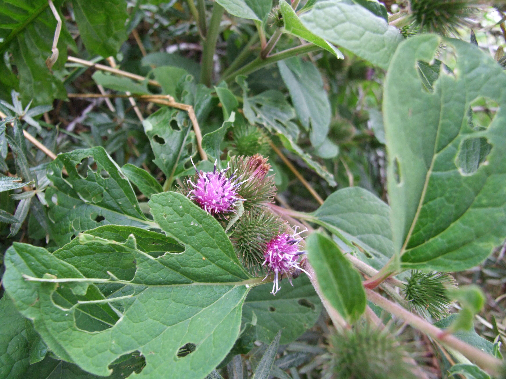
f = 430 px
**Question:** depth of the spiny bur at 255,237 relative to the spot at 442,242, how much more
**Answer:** 2.2 centimeters

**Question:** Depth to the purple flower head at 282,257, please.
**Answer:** 13.8 centimeters

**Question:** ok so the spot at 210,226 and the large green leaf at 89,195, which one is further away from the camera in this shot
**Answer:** the large green leaf at 89,195

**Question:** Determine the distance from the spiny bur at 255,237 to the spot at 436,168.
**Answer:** 6.0 centimeters

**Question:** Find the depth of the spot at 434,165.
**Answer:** 11.9 centimeters

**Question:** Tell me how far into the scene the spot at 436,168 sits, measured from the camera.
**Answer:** 11.9 centimeters

